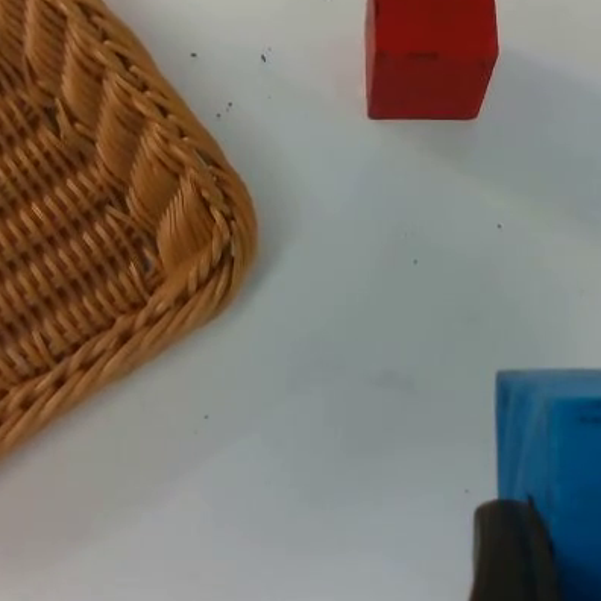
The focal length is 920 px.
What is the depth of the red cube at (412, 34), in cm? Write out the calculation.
Real size ≈ 5.2 cm
Endpoints: (366, 34), (497, 36)
Size in the image = sqrt((497 - 366)^2 + (36 - 34)^2) = 131 px
Distance from the camera = focal length * real size / size in the image = 920 * 5.2 / 131 = 36.5 cm
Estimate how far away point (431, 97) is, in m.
0.389
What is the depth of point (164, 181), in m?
0.338
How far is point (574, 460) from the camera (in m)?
0.104
